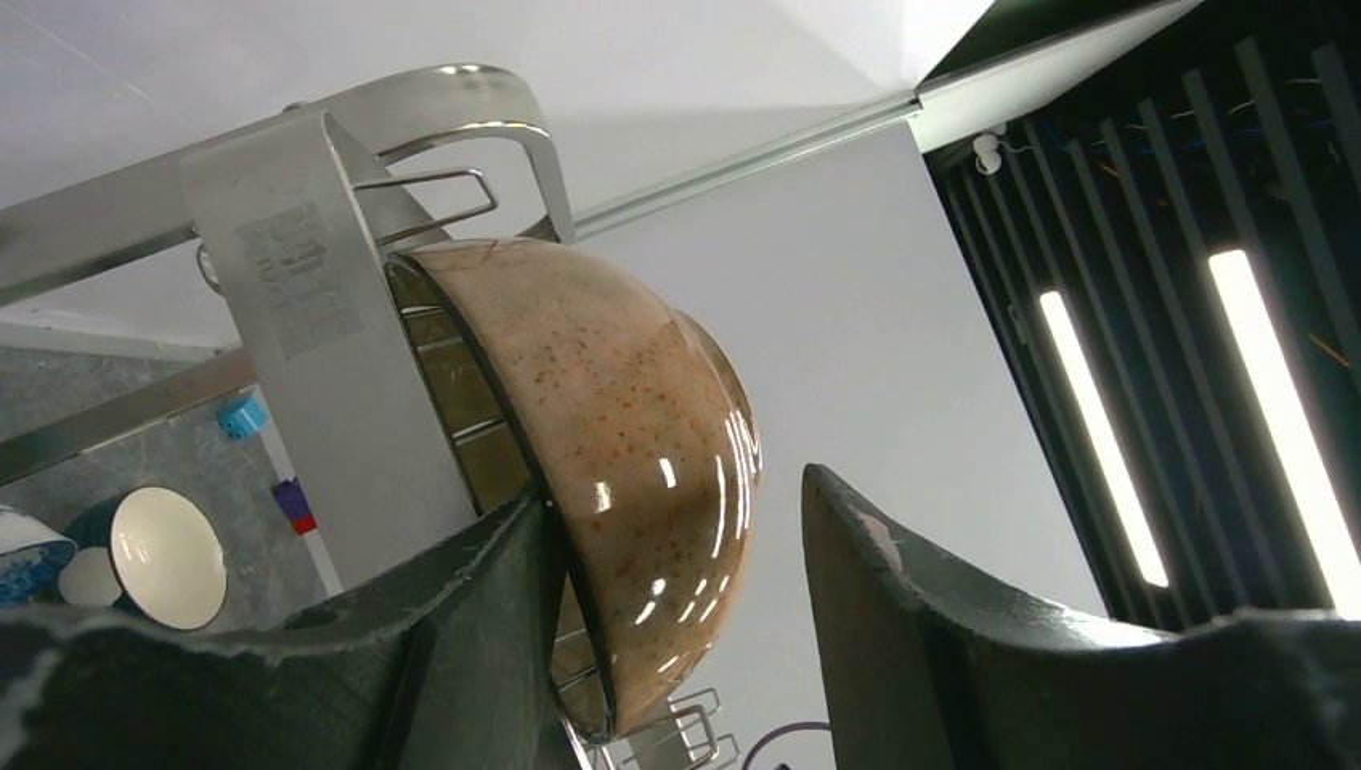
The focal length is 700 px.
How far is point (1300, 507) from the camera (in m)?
1.775
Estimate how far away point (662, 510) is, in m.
0.131
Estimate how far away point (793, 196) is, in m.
0.928
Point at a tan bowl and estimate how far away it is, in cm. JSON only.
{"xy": [612, 376], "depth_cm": 13.4}
